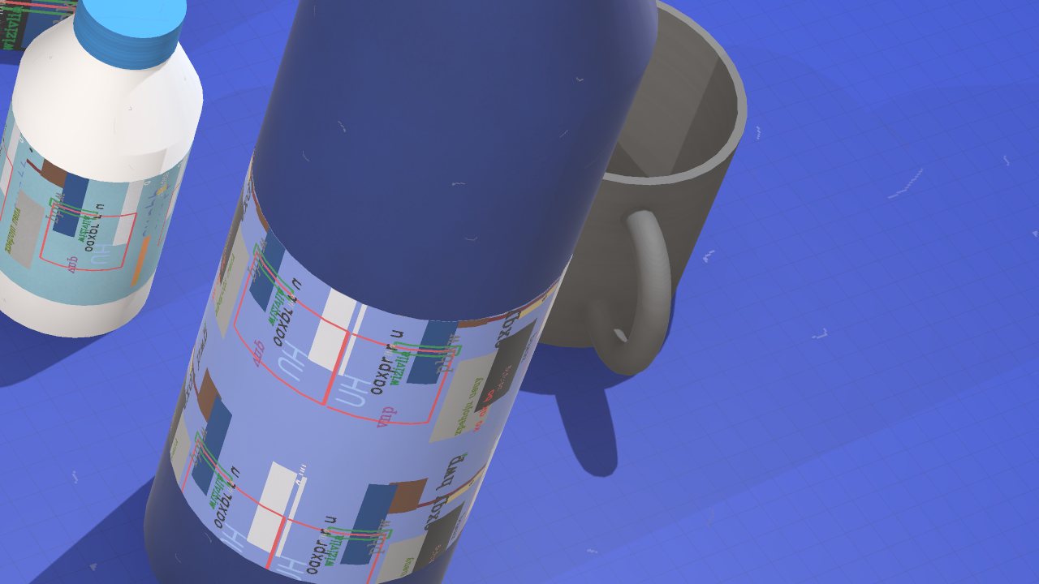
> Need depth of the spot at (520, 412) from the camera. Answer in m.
1.264 m
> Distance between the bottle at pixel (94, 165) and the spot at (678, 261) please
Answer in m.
0.196 m
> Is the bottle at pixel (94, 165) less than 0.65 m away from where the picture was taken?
nope
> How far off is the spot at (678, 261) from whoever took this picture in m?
1.279 m
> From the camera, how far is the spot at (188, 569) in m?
1.170 m
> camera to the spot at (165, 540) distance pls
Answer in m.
1.178 m
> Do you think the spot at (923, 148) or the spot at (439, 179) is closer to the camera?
the spot at (439, 179)
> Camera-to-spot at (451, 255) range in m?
1.050 m
